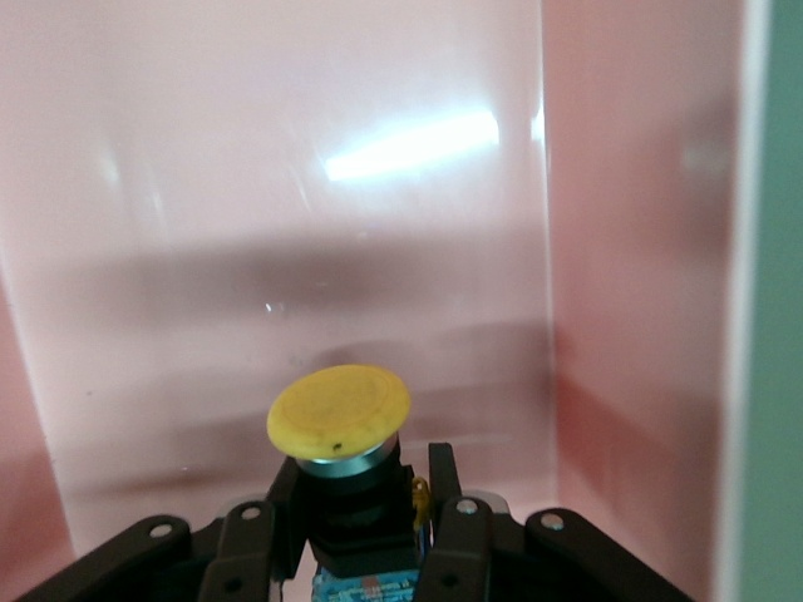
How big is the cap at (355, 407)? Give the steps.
Real size ≈ 4.1 cm
Opposite edges: (267, 434), (408, 392)
Apparent size = sqrt((408 - 267)^2 + (434 - 392)^2) = 147 px
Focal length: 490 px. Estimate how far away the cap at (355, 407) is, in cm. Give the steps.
Depth = focal length * real size / apparent size = 490 * 4.1 / 147 = 13.7 cm
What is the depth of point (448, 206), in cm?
19.0
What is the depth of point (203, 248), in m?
0.192
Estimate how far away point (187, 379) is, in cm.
20.3
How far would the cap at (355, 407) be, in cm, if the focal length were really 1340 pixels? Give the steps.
Depth = focal length * real size / apparent size = 1340 * 4.1 / 147 = 37.4 cm
